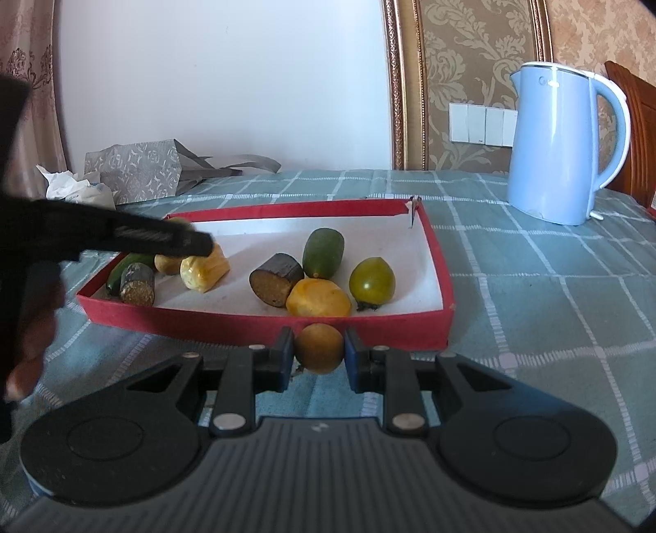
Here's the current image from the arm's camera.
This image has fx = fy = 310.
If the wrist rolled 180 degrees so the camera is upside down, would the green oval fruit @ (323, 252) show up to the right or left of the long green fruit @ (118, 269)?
left
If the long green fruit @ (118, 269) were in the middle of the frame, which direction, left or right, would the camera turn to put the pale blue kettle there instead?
right
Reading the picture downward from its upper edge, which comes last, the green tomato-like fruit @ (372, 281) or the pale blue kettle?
the green tomato-like fruit
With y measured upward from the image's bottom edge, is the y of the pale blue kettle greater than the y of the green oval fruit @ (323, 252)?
yes
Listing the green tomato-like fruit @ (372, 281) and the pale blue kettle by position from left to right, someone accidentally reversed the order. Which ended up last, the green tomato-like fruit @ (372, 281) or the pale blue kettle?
the green tomato-like fruit
